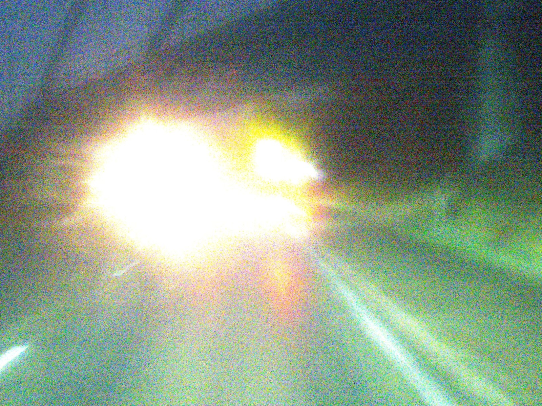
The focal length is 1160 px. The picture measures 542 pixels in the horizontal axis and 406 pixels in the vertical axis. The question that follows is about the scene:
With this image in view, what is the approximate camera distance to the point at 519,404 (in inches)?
299

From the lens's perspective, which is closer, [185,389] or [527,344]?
[185,389]

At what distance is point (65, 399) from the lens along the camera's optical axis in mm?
8224

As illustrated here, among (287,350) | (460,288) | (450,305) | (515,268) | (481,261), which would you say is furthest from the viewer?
(481,261)

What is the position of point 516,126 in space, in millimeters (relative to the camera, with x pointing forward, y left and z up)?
(28852, -6075, 1888)

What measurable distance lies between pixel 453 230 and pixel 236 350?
18321 millimetres

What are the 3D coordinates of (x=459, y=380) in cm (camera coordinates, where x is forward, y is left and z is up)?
(927, -151, -141)

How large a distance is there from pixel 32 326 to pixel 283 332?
2.63 meters

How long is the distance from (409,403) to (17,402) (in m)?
2.78

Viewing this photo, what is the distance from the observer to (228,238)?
2557cm

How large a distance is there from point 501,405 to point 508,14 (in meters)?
22.9

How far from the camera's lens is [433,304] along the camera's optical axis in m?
13.1

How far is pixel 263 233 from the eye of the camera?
2554 cm

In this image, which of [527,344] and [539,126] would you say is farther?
[539,126]

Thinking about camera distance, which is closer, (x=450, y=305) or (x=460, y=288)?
(x=450, y=305)

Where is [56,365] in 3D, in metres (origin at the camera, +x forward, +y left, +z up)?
(9.80, 1.81, -1.37)

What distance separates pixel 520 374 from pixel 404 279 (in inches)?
320

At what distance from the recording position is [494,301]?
13.5 metres

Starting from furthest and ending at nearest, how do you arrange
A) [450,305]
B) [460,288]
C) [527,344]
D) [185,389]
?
[460,288] → [450,305] → [527,344] → [185,389]

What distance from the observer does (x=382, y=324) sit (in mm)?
12635

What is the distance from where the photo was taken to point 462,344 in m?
10.3

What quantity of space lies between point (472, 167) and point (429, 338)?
3255 cm

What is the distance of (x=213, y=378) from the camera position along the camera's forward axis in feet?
30.0
